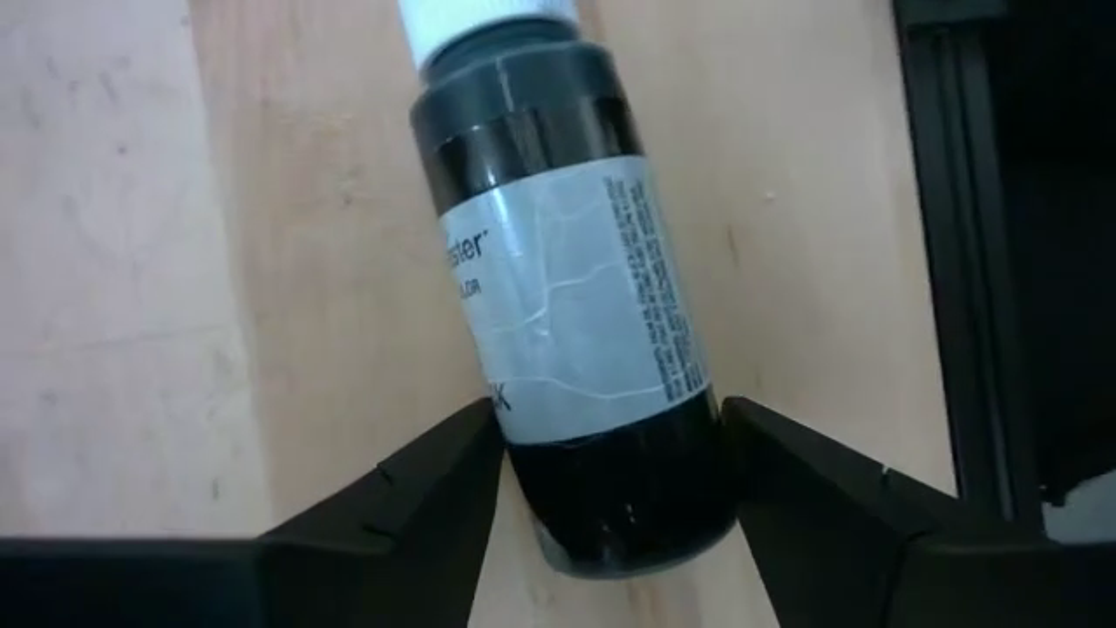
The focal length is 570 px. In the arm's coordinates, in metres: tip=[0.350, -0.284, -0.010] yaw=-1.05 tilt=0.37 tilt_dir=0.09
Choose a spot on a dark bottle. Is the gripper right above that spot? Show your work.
Dark bottle: at (558, 297)
Going straight down, the gripper lands at: (615, 417)
Offset right in the picture: about -0.015 m
Offset up in the picture: about 0.024 m
Picture right, in the arm's axes = (cos(yaw), sin(yaw)) = (cos(-1.05), sin(-1.05)) = (0.498, -0.867)
Picture up, in the arm's axes = (-sin(yaw), cos(yaw)) = (0.867, 0.498)
Move = offset right * picture right + offset up * picture up = -0.015 * (0.498, -0.867) + 0.024 * (0.867, 0.498) = (0.013, 0.025) m
Goal = tip + move = (0.350, -0.284) + (0.013, 0.025) = (0.363, -0.259) m
Distance to move = sqrt(0.013^2 + 0.025^2) = 0.028 m
Lined up (within 0.02 m)? 0.028 >= 0.02, so no
